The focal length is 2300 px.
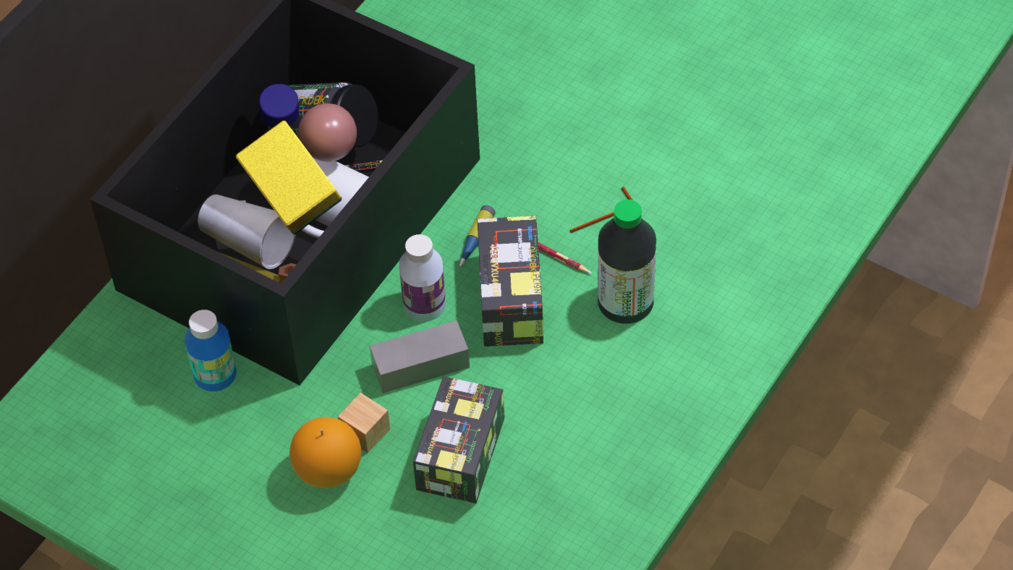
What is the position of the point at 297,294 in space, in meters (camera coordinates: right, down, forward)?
(-0.225, 0.010, 2.468)

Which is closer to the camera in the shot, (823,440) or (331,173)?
(331,173)

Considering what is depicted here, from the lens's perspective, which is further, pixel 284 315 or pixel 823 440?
pixel 823 440

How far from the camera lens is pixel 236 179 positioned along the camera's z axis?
2.753 meters

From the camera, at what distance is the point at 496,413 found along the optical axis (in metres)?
2.489

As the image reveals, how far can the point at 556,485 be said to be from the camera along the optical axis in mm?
2492

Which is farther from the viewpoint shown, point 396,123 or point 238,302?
point 396,123

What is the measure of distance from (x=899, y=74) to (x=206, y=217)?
86.9 cm

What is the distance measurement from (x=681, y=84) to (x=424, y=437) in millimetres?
625

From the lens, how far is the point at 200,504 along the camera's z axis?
8.170 feet

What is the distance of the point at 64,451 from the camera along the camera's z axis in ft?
8.319

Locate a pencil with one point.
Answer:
(562, 258)

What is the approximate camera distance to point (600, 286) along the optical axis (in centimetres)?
259.1

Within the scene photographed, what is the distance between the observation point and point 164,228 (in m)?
2.500

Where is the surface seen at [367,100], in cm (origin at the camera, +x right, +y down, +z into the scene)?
(-16.4, -21.6, 270.5)

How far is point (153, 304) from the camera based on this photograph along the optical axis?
2636 millimetres

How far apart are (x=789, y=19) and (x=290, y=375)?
800mm

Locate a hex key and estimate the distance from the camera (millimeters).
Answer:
(600, 218), 2702 millimeters

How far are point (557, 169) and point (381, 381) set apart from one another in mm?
375
